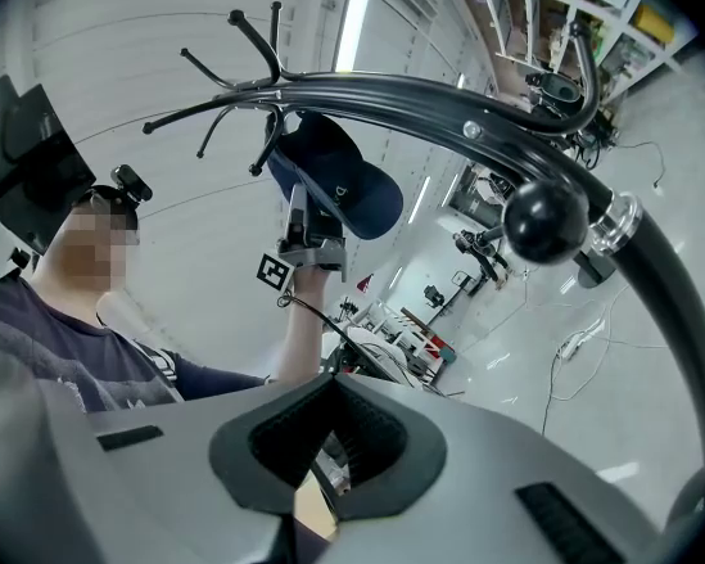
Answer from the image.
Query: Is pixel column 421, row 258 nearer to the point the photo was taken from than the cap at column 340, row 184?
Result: No.
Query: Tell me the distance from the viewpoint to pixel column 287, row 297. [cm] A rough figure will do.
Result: 33 centimetres.
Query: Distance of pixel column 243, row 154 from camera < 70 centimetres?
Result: No.
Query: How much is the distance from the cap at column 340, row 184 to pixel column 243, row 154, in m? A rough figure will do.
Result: 1.66 metres.
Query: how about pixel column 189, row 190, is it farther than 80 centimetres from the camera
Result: Yes.
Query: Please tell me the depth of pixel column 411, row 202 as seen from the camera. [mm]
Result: 4651 millimetres.
